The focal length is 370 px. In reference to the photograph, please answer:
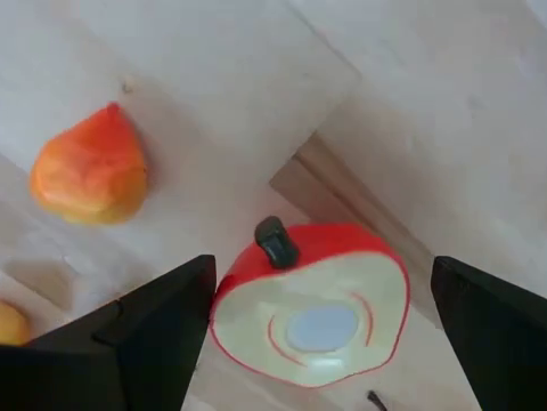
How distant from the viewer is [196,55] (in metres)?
0.109

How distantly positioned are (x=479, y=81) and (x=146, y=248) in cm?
12.0

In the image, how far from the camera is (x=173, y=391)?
0.264 ft

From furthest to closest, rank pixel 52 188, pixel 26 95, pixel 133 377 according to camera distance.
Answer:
pixel 26 95 → pixel 52 188 → pixel 133 377

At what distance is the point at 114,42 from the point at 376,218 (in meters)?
0.097

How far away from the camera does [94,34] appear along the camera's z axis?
109 millimetres

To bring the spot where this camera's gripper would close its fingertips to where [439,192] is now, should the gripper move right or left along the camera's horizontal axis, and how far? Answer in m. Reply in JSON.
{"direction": "right", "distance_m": 0.039}

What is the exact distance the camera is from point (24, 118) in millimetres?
119

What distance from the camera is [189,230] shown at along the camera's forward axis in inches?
5.07

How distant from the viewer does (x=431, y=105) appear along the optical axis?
11.0 cm

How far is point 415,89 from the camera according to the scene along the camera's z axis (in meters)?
0.109

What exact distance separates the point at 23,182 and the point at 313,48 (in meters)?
0.104

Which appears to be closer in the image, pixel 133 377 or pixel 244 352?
pixel 133 377

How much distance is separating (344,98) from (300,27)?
0.078 feet

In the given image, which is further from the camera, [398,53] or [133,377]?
[398,53]

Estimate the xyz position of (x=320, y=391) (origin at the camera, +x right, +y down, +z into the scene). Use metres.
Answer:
(0.020, 0.076, 0.150)

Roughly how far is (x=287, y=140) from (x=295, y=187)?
0.61 inches

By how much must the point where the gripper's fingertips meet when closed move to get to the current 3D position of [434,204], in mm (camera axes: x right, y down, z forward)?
(38, -19, 12)

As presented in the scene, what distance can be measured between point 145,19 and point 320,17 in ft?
0.164

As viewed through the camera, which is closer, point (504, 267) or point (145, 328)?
point (145, 328)

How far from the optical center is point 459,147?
0.372 ft

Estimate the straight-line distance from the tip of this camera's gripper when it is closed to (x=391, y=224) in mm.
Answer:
31

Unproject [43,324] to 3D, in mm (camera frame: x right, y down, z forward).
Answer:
(-89, 46, 146)

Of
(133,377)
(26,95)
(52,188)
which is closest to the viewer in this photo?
(133,377)

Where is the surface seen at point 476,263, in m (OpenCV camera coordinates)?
(0.072, 0.020, 0.127)

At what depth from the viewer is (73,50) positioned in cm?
11.1

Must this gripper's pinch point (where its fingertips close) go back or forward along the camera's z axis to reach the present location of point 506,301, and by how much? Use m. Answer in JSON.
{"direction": "back", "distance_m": 0.036}
